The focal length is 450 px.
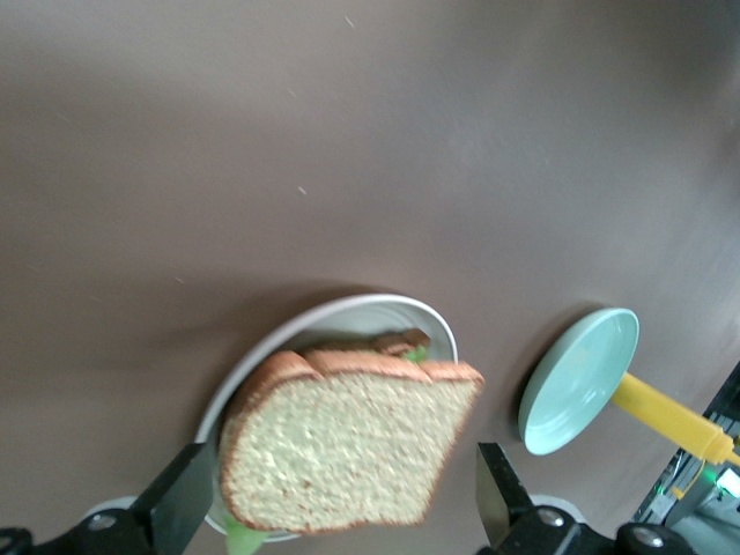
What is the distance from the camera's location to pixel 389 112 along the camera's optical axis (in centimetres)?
24.6

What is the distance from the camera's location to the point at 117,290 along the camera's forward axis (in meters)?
0.207

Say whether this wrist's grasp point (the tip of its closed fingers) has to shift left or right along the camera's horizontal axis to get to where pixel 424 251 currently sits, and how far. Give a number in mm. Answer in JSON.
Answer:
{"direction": "right", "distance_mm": 45}

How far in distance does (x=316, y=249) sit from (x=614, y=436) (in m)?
0.751

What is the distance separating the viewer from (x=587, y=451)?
73.0cm

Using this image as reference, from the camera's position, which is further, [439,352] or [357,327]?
[439,352]

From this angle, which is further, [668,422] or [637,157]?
[668,422]

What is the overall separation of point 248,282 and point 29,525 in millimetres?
171

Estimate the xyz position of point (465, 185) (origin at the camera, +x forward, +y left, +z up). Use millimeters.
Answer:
(303, -62, 66)

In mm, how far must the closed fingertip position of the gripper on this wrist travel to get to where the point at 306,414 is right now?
83

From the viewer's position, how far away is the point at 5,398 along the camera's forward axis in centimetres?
20.1

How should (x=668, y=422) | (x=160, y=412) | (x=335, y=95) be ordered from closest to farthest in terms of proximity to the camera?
(x=335, y=95) → (x=160, y=412) → (x=668, y=422)

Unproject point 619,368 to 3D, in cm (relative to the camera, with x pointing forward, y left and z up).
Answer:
(56.1, -30.9, -10.8)

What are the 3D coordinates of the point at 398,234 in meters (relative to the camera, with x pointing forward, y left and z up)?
(0.289, -0.016, 0.031)

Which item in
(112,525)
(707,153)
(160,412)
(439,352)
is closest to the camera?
(112,525)

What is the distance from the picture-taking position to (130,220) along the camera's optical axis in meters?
0.197

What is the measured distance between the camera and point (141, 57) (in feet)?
0.571

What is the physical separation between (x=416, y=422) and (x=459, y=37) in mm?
226

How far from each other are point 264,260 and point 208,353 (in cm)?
6.1

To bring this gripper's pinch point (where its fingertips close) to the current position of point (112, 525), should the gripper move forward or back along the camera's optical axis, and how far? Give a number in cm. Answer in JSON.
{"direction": "back", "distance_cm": 6.3}

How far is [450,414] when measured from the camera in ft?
0.926

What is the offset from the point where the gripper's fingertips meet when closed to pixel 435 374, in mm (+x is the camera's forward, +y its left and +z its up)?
(103, -47, 8)

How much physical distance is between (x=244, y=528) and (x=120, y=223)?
197 mm

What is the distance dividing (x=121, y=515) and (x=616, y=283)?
1.722 feet

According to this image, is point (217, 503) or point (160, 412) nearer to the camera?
point (160, 412)

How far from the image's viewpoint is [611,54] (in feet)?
1.075

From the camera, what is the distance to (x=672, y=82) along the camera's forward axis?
388 mm
